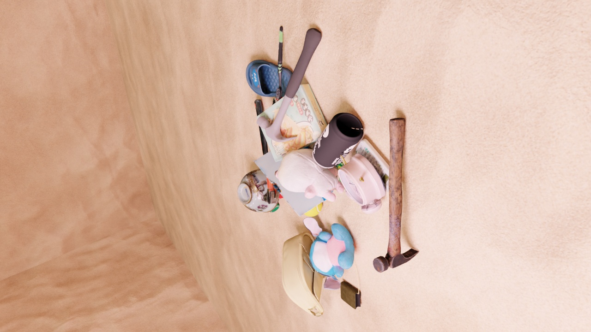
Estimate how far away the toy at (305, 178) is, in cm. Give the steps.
Edges: (288, 152), (333, 201)
True size across the view: about 17.1 cm
Size in pixels = sqrt((333 - 288)^2 + (201 - 152)^2) = 67 px
Focal length: about 420 px
Depth = focal length * true size / size in pixels = 420 * 17.1 / 67 = 107.2 cm
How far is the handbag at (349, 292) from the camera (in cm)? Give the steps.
Edges: (340, 286), (361, 302)
True size across the view: about 7.7 cm
Size in pixels = sqrt((361 - 340)^2 + (302 - 286)^2) = 26 px
Depth = focal length * true size / size in pixels = 420 * 7.7 / 26 = 124.4 cm
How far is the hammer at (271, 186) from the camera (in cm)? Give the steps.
Edges: (261, 99), (272, 203)
True size across the view: about 32.9 cm
Size in pixels = sqrt((272 - 261)^2 + (203 - 99)^2) = 105 px
Depth = focal length * true size / size in pixels = 420 * 32.9 / 105 = 131.6 cm
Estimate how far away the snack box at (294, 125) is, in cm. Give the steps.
Edges: (264, 136), (320, 107)
True size across the view: about 17.0 cm
Size in pixels = sqrt((320 - 264)^2 + (136 - 107)^2) = 63 px
Depth = focal length * true size / size in pixels = 420 * 17.0 / 63 = 113.3 cm
